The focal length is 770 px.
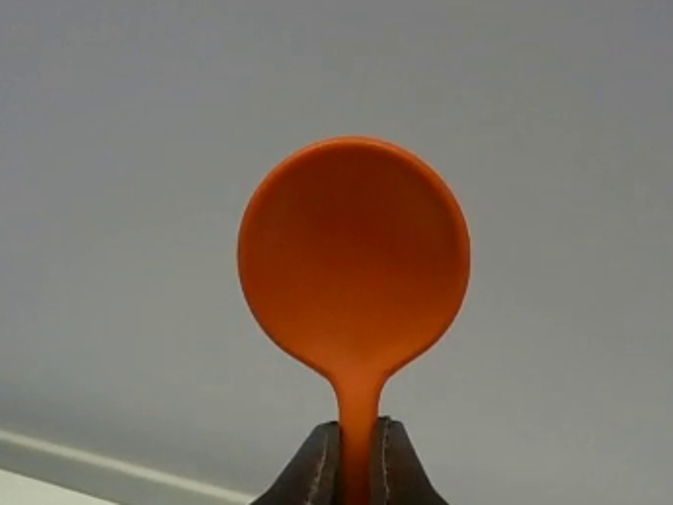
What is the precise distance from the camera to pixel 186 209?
0.36 metres

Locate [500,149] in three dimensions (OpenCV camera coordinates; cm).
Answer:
(5.9, -3.6, 27.8)

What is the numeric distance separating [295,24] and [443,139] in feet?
0.22

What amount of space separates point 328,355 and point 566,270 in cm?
17.5

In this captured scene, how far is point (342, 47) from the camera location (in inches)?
11.25

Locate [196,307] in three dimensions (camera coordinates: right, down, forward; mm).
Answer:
(-71, 28, 396)

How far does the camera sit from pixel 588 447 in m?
0.33

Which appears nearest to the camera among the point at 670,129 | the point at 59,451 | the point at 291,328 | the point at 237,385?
the point at 291,328

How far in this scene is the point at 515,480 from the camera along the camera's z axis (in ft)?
1.17

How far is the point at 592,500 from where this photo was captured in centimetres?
34.2

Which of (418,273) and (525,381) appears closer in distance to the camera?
(418,273)

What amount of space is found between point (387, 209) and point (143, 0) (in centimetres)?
21.2

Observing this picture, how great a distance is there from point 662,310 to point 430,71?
0.402ft

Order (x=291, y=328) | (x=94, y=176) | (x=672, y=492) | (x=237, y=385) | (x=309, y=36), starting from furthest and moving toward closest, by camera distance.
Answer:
1. (x=237, y=385)
2. (x=94, y=176)
3. (x=672, y=492)
4. (x=309, y=36)
5. (x=291, y=328)

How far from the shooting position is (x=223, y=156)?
0.34m

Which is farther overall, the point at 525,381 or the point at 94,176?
the point at 94,176

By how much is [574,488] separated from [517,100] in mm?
185

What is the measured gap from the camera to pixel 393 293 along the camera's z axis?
0.14 metres

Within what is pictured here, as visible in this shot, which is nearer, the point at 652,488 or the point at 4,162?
the point at 652,488

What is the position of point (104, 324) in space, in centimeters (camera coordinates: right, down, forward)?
(-12.9, 4.1, 43.8)

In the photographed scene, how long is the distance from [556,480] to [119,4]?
277mm

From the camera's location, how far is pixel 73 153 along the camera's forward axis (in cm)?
37.6

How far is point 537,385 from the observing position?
32.5 centimetres
